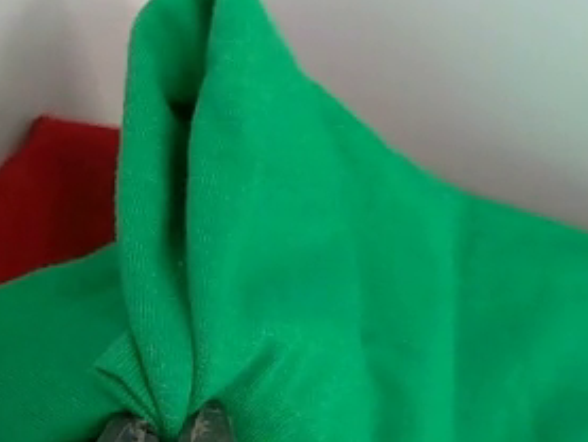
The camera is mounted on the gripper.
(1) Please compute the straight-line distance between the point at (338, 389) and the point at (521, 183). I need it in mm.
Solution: 143 mm
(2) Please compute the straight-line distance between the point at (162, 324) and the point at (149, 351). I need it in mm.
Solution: 6 mm
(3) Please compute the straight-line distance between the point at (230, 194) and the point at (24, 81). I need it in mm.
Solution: 96 mm
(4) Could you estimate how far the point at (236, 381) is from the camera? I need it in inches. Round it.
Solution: 5 in
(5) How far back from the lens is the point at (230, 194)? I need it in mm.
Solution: 142 mm
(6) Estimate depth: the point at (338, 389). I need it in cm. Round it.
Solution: 15 cm
